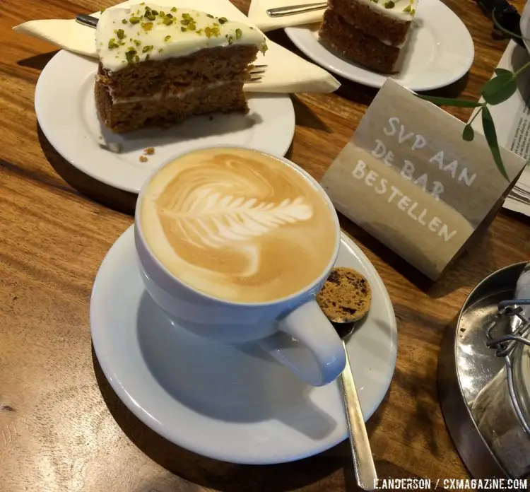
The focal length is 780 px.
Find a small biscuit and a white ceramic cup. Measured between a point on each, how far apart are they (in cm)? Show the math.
Small biscuit: at (345, 295), depth ≈ 40.4 cm
White ceramic cup: at (253, 317), depth ≈ 33.5 cm
Gap in the image plane ≈ 4.7 cm
Depth gap = 40.4 - 33.5 = 6.9 cm
Total distance = sqrt(gap in the image plane^2 + depth gap^2) = sqrt(4.7^2 + 6.9^2) = 8.3 cm
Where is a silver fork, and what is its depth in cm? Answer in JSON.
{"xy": [94, 23], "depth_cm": 53.3}
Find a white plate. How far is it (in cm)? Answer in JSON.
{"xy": [228, 374], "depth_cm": 37.4}
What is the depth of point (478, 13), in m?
0.703
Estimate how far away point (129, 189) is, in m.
0.447
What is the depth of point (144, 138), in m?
0.504
